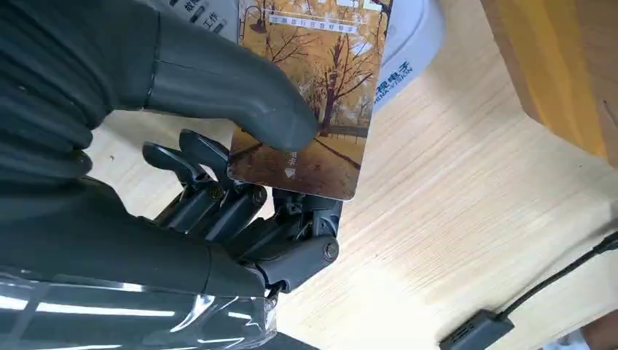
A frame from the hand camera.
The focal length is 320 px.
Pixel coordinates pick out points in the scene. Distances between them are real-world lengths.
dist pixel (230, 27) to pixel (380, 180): 13.0 cm.
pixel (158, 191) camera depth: 18.9 cm.
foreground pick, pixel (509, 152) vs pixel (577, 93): Pixel (577, 93).
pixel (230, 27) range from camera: 12.6 cm.
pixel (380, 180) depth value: 20.8 cm.
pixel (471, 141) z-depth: 20.7 cm.
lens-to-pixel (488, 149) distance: 21.3 cm.
